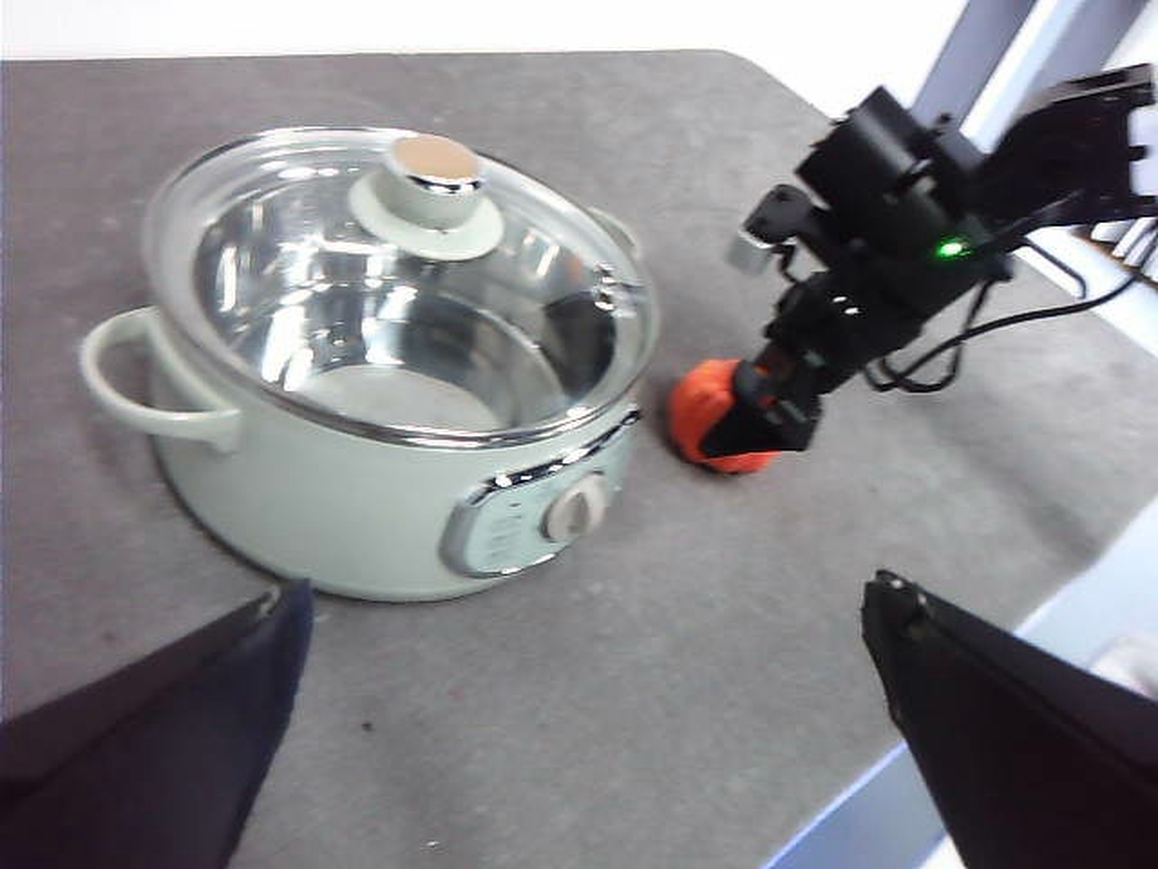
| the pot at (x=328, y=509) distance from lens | 36.1 cm |
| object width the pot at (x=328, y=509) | 24.4 cm |
